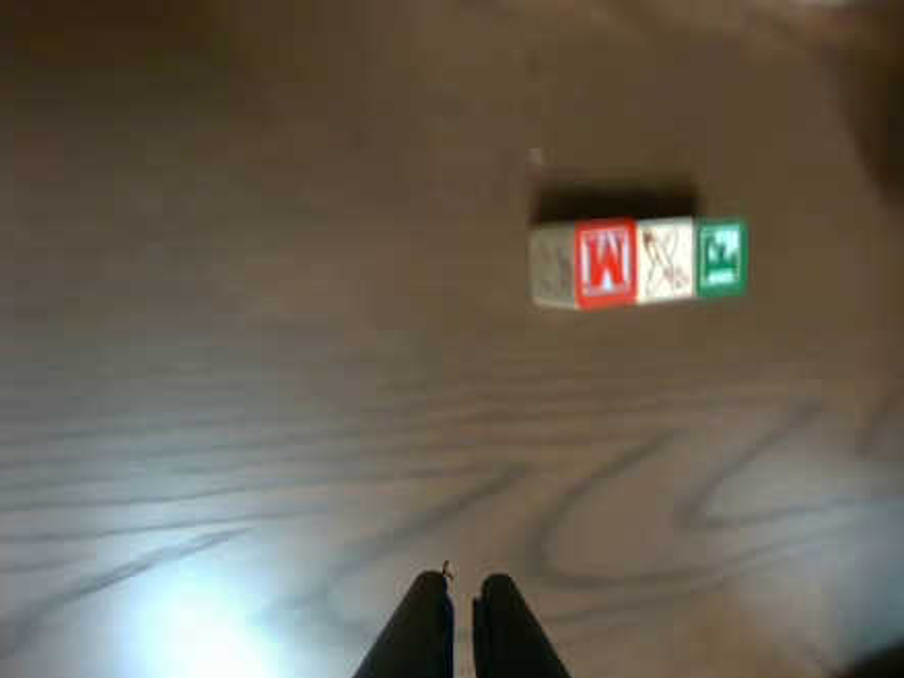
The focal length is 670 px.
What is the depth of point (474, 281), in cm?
26.1
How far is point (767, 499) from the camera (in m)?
0.364
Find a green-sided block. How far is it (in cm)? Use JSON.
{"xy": [721, 233], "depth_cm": 27.5}
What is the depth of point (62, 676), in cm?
21.6
